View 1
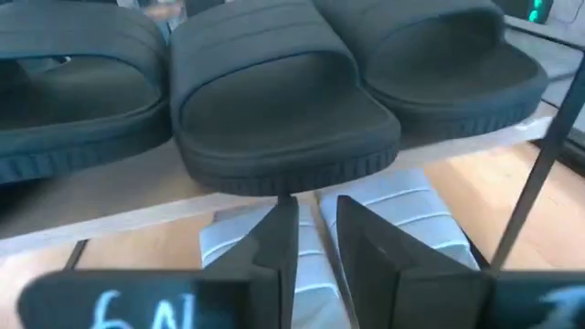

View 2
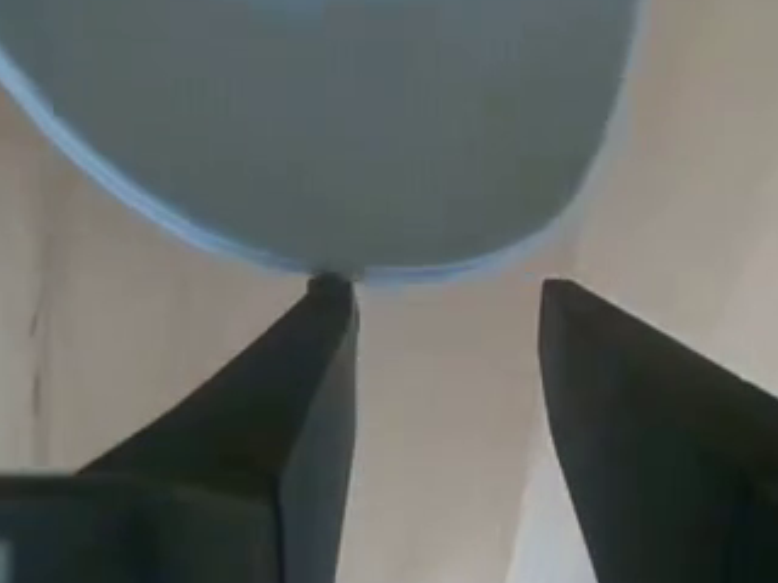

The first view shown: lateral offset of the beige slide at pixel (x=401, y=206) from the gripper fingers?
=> I'd say 7.4 cm to the right.
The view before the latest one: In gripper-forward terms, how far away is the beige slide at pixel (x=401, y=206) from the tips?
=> I'd say 10.7 cm.
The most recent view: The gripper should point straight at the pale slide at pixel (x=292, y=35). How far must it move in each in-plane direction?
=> Shift it 2.1 cm to the left and 3.7 cm up.
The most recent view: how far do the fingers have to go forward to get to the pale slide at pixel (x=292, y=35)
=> The pale slide at pixel (x=292, y=35) is 2.6 cm ahead.
